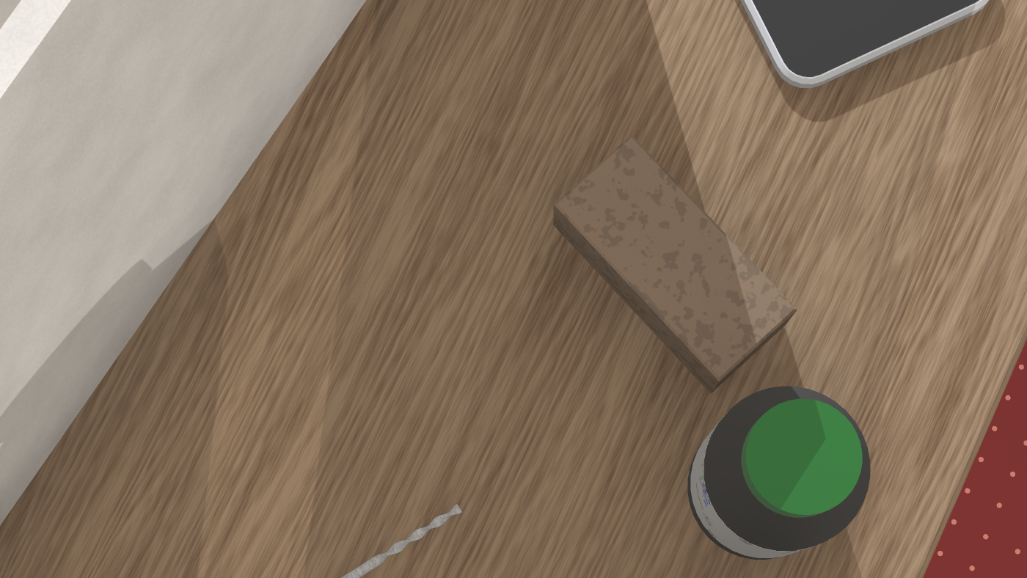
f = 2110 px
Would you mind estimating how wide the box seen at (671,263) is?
My estimate is 0.039 m.

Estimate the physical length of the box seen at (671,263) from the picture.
About 0.074 m, I think.

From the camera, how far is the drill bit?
Estimated at 0.654 m.

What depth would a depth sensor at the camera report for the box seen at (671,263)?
Roughly 0.634 m from the viewpoint.

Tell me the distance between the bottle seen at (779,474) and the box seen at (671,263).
approx 0.109 m

